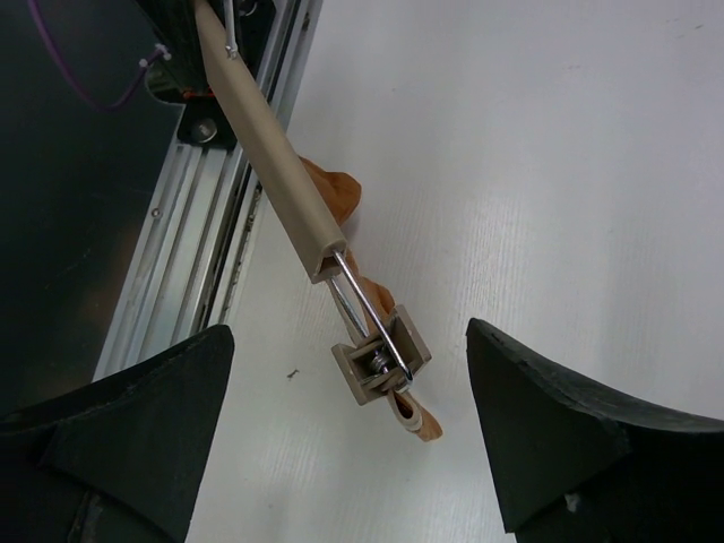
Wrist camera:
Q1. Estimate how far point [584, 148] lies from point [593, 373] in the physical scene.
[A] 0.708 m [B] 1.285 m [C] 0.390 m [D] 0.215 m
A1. D

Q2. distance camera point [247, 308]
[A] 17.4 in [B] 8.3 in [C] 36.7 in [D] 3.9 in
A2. A

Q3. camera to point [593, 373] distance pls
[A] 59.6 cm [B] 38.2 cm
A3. B

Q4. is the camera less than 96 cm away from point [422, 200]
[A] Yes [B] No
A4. A

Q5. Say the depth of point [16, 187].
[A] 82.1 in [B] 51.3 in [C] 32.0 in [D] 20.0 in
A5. D

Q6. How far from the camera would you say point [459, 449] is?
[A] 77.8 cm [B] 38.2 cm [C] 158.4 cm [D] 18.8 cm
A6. B

